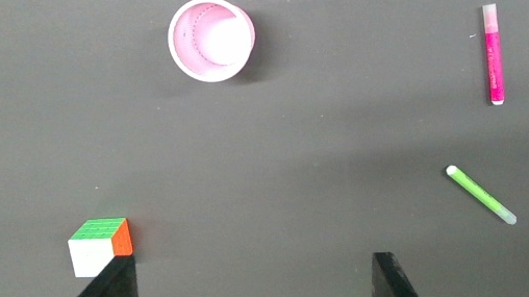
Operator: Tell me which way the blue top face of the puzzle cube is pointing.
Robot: The cube's top face is green, not blue, and it points away from the surface.
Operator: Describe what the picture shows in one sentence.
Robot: A pink cup, a puzzle cube, a pink marker and a green marker lie spread out on a grey surface, with dark gripper fingers at the bottom edge.
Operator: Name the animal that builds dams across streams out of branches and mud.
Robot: The beaver
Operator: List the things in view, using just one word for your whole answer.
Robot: Assortment
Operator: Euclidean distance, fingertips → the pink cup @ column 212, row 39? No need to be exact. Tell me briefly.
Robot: approx 16 inches
